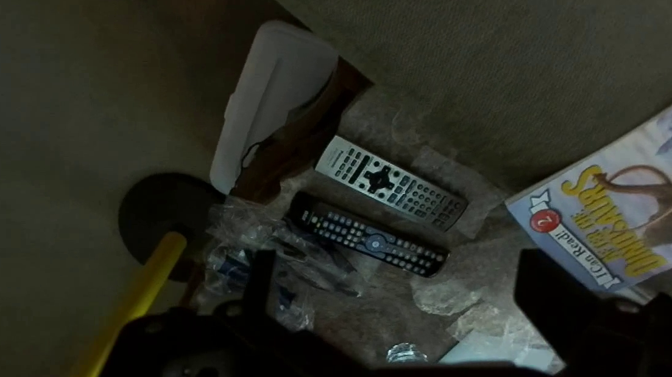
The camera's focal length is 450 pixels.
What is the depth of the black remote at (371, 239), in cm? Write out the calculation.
True size ≈ 21.1 cm
Opposite edges: (290, 206), (440, 267)
Size in pixels = √((440 - 290)² + (267 - 206)²) = 162 px
Depth = focal length × true size / size in pixels = 450 × 21.1 / 162 = 58.6 cm
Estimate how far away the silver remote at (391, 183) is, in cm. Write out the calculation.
True size ≈ 4.7 cm
Opposite edges: (382, 203), (400, 168)
Size in pixels = √((400 - 382)² + (203 - 168)²) = 39 px
Depth = focal length × true size / size in pixels = 450 × 4.7 / 39 = 54.2 cm
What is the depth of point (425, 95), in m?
0.387
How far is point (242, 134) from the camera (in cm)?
99.9
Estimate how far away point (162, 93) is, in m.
1.087
